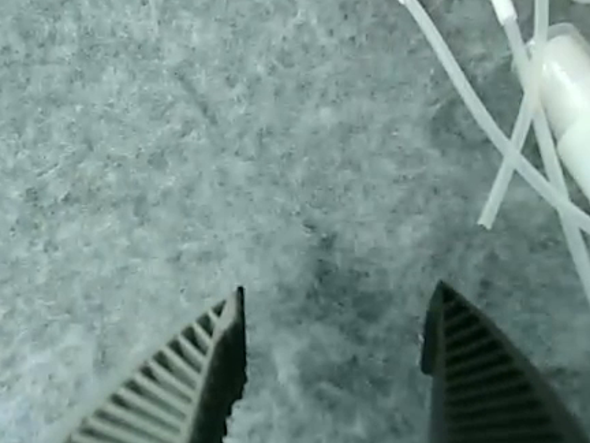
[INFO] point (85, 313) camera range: 0.163 m
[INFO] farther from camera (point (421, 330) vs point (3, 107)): point (3, 107)
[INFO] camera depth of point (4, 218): 0.171 m
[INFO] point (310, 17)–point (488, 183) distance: 0.066 m
